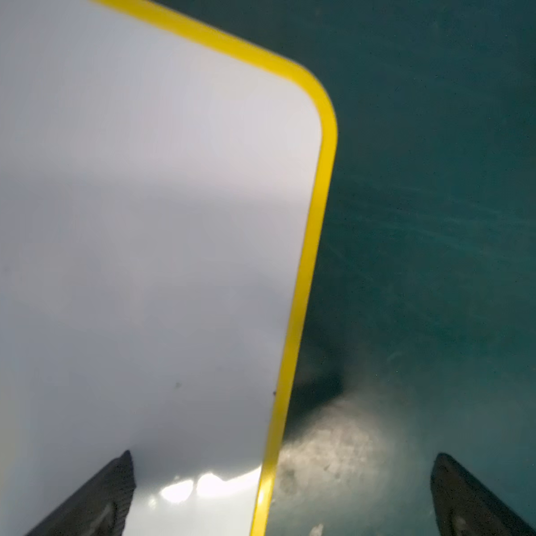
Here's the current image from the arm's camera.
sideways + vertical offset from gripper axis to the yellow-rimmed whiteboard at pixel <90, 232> left: 5.9 centimetres, then up: 6.0 centimetres
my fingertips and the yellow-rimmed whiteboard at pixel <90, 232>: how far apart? 8.8 centimetres
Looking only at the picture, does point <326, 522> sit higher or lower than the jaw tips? lower
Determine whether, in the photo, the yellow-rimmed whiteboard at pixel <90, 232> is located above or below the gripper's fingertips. above
